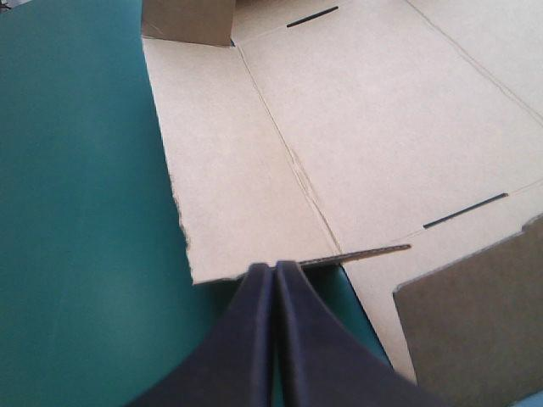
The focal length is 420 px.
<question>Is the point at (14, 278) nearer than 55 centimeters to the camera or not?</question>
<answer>yes</answer>
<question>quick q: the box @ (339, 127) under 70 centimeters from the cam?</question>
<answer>yes</answer>
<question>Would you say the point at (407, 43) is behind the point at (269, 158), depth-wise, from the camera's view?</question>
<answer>yes</answer>
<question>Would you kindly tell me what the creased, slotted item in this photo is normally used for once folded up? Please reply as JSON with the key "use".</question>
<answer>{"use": "holding, storing or shipping things"}</answer>
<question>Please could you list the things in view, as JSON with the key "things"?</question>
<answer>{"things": ["unfolded cardboard box", "dark teal-green surface", "dark gripper"]}</answer>
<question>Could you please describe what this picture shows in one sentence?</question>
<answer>An unfolded piece of brown cardboard with creases and slots lies on a dark teal-green surface, with a dark gripper showing at the bottom edge.</answer>
